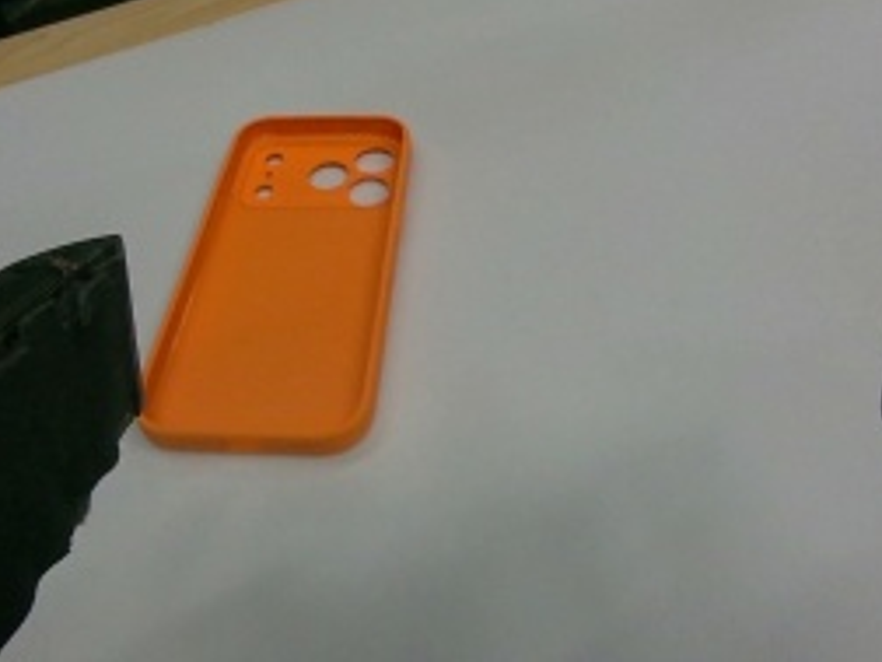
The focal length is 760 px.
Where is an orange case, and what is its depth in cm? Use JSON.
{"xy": [264, 373], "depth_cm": 25.1}
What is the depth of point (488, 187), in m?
0.311
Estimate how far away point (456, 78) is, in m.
0.367
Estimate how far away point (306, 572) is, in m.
0.205
